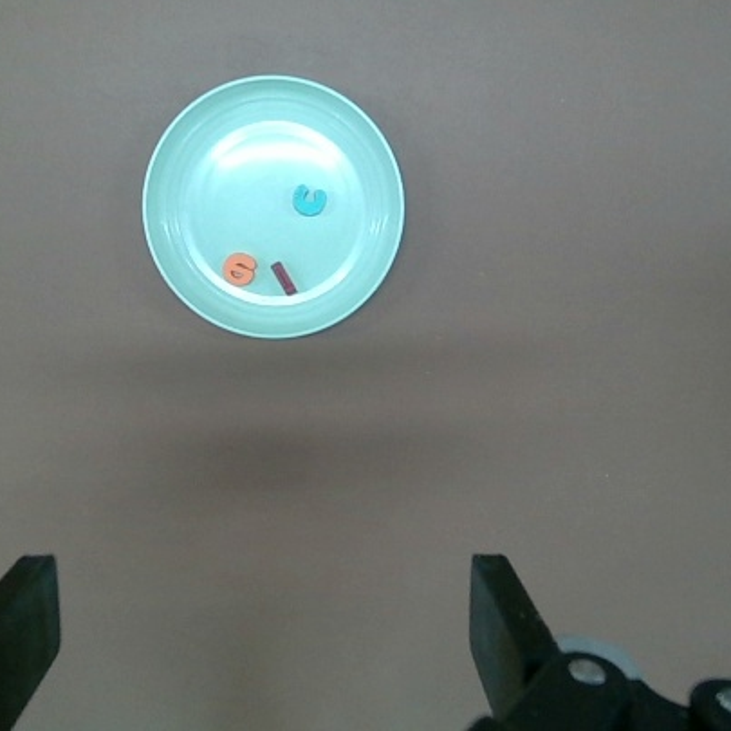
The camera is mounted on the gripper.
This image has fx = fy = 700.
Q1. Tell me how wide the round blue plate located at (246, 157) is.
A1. 19.6 cm

